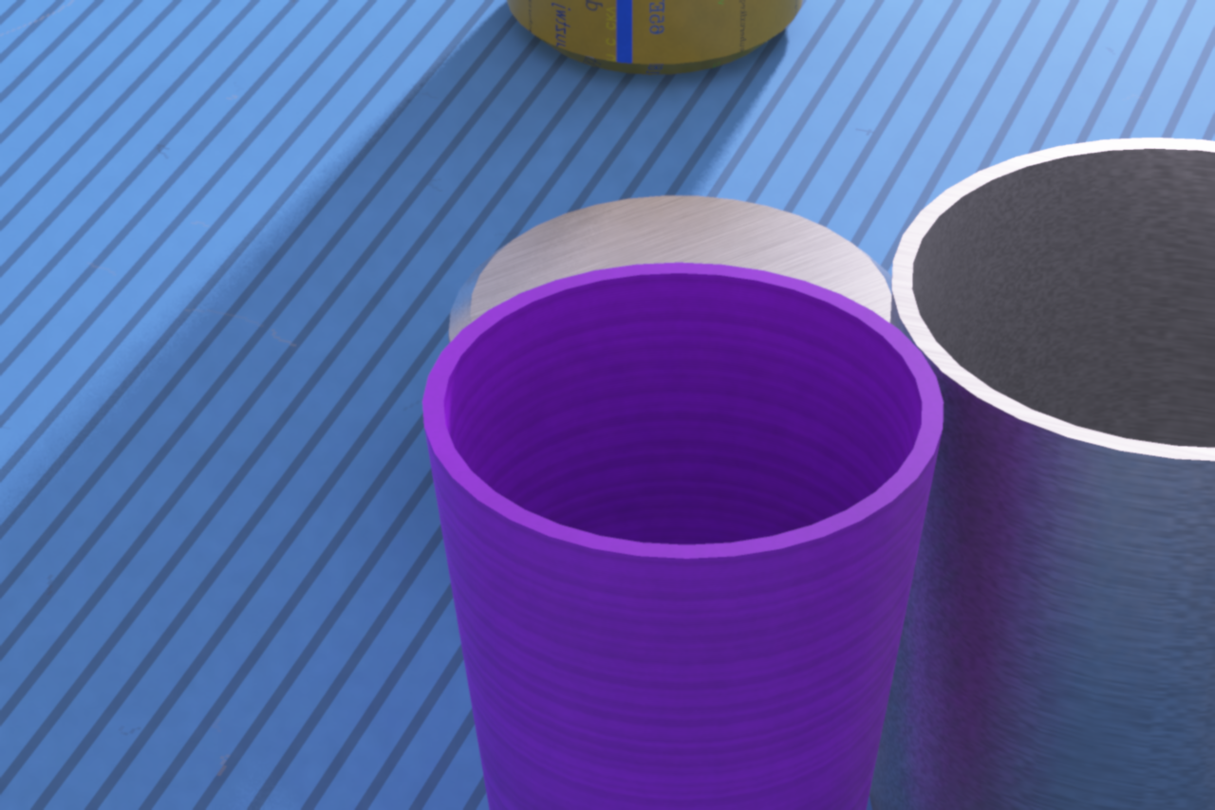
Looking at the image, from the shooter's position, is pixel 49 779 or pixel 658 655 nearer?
pixel 658 655

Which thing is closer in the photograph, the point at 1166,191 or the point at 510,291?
the point at 1166,191

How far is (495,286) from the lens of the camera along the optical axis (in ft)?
2.18

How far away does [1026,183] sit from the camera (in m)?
0.58

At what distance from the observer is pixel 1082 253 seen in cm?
59.2

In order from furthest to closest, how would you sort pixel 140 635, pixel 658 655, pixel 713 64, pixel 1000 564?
pixel 713 64 > pixel 140 635 > pixel 1000 564 > pixel 658 655

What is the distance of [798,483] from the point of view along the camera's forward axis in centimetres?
55.3

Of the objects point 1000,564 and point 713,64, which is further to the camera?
point 713,64

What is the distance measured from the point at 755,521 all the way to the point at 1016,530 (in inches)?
1.89

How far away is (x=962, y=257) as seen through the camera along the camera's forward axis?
57.7 cm

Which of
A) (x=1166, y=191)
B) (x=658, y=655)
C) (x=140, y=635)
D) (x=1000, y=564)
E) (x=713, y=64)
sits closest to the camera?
(x=658, y=655)

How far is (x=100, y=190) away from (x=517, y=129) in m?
0.09

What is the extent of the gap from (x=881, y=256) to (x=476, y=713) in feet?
0.75

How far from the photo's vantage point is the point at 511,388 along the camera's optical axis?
1.771 feet

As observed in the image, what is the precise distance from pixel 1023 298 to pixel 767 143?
19.0cm

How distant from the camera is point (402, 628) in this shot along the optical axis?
0.64 metres

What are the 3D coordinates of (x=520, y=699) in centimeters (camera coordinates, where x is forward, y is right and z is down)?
(51.6, -1.2, 4.2)

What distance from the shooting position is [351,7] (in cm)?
82.5

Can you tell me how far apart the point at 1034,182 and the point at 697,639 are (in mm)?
122

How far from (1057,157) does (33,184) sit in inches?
10.42

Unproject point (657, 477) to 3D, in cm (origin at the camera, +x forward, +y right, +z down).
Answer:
(56.0, 0.8, 1.1)

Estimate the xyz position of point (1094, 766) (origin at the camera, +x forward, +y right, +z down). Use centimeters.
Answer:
(54.6, 7.3, 5.5)

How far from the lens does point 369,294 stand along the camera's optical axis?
2.382ft
